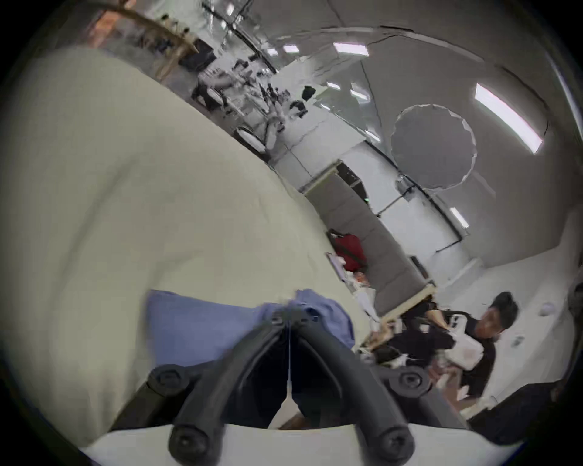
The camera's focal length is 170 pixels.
| pixel [157, 158] depth (from camera) (millimetres) | 277 |
| front-most of pixel [201, 208], pixel [151, 249] | pixel [151, 249] |
| camera depth of pixel [187, 260] (millimetres) | 224 |
| pixel [214, 266] distance to camera (millimetres) | 266 |
| pixel [170, 268] distance from lens (millimetres) | 192 |
| pixel [152, 167] z-depth (millimetres) | 252 |
